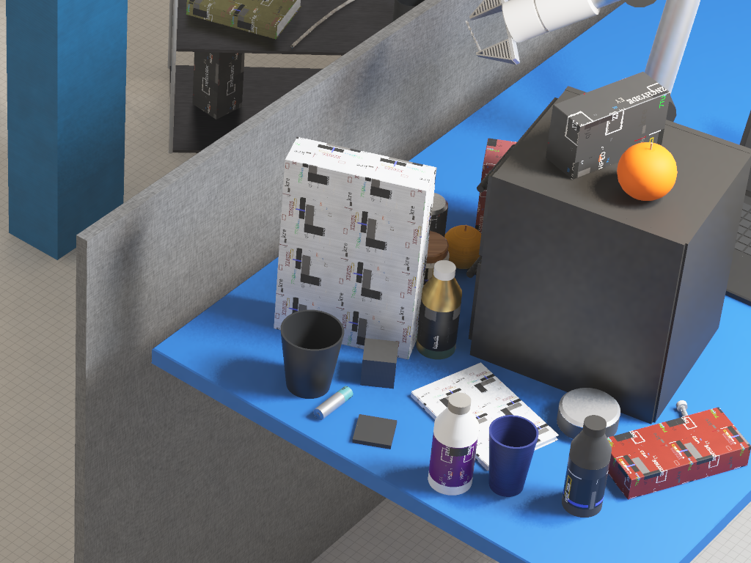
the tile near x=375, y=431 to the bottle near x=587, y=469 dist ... 0.32 meters
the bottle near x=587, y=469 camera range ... 3.57 meters
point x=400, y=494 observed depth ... 3.65 meters
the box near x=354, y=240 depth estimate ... 3.75 meters
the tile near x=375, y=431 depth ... 3.72 meters
